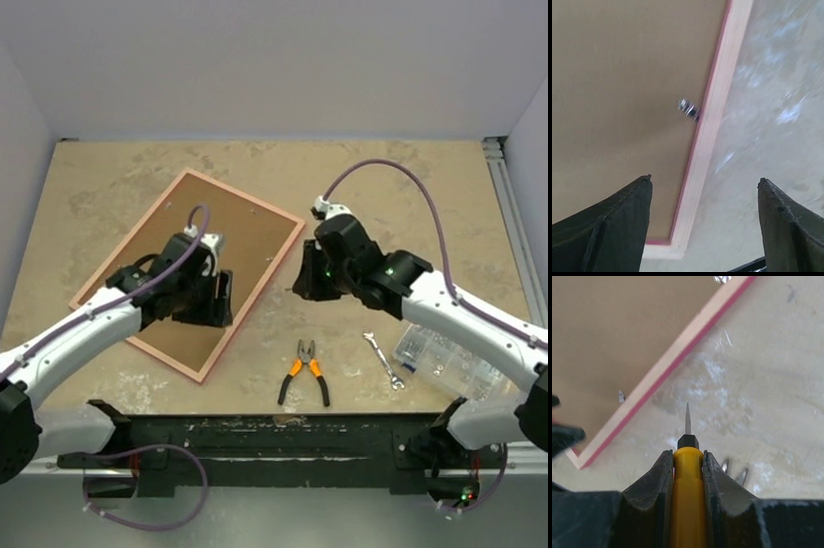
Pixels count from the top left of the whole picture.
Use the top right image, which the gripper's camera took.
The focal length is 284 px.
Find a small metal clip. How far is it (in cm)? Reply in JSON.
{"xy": [687, 106], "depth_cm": 20.5}
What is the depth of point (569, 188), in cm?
20.6
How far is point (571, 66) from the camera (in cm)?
17.7
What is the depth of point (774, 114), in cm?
23.7
